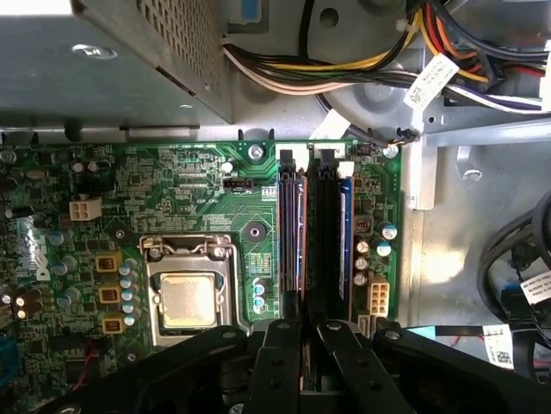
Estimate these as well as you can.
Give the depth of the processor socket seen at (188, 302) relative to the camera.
Roughly 7.5 in.
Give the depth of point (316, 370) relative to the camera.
Roughly 4.9 in.
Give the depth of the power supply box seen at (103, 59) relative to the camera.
Roughly 2.3 in.
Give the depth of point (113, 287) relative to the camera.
Roughly 7.3 in.
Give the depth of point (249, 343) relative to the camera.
Roughly 4.4 in.
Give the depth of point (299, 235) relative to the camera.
Roughly 6.8 in.
